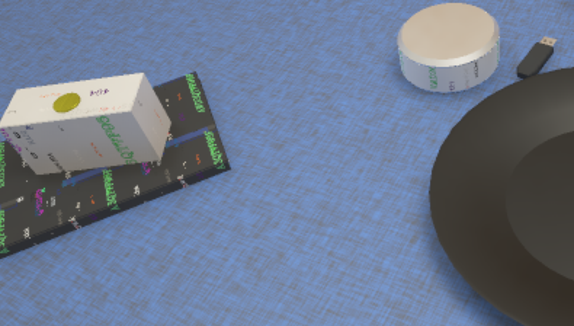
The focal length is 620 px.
**Find the distance between the surface at 554,153 and the camera.**
around 0.432 m

**Tell me how far into the scene the can @ 449,47 sits, measured from the camera.**
around 0.494 m

**Depth estimate for the box @ 90,128, please.**
around 0.504 m

**What distance is the surface at 137,101 from the camera at?**
around 0.500 m

**which one is more distant the surface at 125,171 or the surface at 547,147**
the surface at 125,171

